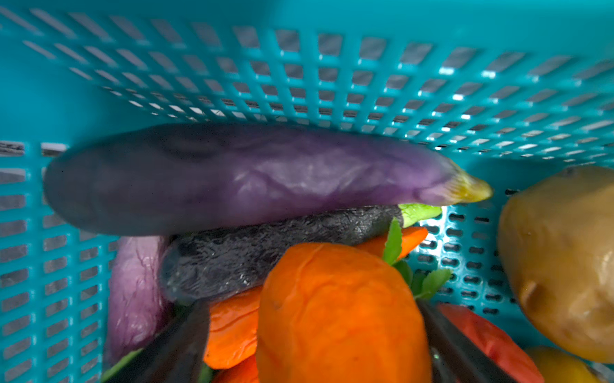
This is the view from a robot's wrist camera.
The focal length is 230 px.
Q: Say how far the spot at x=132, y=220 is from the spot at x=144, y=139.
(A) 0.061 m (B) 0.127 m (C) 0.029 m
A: (C)
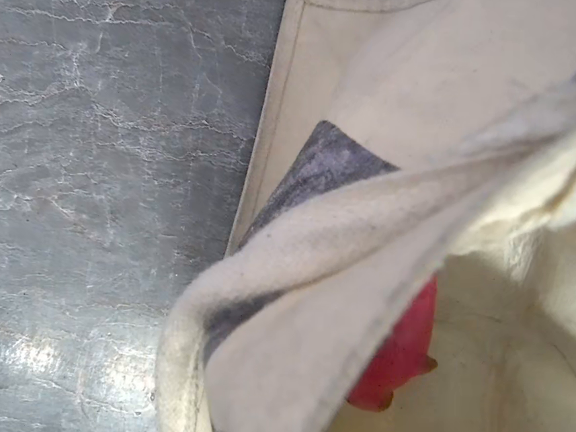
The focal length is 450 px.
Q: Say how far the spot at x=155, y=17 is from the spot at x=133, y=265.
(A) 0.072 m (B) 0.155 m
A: (B)
